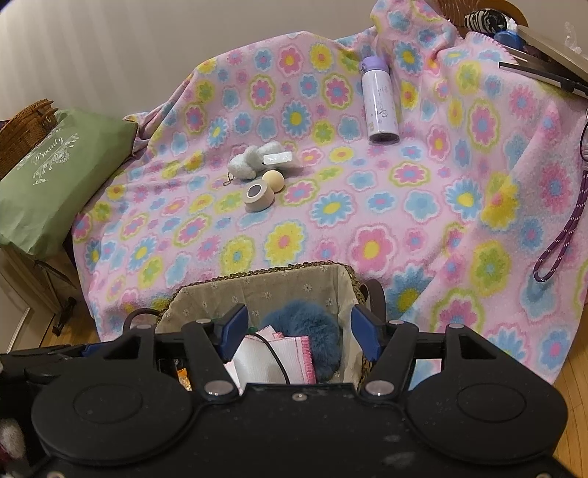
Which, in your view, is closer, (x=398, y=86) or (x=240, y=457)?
(x=240, y=457)

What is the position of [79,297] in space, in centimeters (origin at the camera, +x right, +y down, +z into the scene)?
(-142.3, 35.1, 130.9)

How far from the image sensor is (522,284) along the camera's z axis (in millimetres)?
217

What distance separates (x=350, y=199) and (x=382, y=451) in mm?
369

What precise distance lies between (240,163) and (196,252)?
0.676ft

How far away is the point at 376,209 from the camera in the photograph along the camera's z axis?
0.357m

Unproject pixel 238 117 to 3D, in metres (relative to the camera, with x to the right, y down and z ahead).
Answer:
(-0.144, -0.284, 0.571)

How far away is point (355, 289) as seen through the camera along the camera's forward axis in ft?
0.859

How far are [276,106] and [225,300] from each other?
429mm

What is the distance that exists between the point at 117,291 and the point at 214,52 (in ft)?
1.899

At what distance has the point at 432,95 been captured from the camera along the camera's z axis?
405 millimetres

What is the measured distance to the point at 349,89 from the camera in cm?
51.9

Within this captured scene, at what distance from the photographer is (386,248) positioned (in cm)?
31.2

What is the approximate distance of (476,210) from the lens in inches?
11.84

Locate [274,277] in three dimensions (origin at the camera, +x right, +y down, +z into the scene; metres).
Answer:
(-0.032, 0.041, 0.323)

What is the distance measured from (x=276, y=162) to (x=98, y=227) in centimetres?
43.2

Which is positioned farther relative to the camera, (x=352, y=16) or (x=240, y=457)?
(x=352, y=16)

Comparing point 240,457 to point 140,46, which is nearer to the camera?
point 240,457

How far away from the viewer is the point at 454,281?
0.847ft

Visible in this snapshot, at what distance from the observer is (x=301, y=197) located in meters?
0.429

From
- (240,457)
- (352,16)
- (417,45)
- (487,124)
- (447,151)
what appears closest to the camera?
(240,457)

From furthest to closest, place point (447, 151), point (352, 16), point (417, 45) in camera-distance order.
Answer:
point (352, 16) → point (417, 45) → point (447, 151)

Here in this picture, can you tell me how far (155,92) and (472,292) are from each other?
83.0cm
